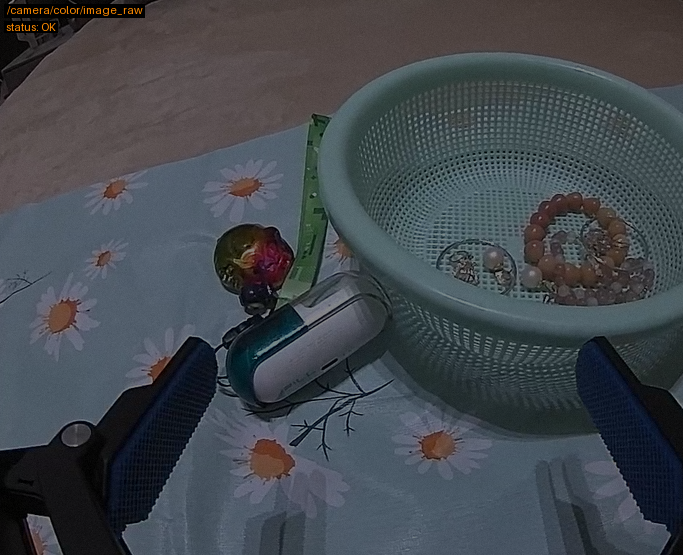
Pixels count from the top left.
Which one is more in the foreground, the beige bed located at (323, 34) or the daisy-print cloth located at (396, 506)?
The daisy-print cloth.

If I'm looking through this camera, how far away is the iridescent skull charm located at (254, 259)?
0.241 m.

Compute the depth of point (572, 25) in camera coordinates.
0.461 m.

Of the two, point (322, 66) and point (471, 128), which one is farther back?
Point (322, 66).

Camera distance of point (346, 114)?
0.213 m.

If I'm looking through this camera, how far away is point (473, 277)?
0.230 m.

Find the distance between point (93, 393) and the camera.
0.215 m.

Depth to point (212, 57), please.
0.522 m.

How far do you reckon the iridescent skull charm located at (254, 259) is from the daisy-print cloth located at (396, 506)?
0.145 m.

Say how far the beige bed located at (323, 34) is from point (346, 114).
0.380 m.

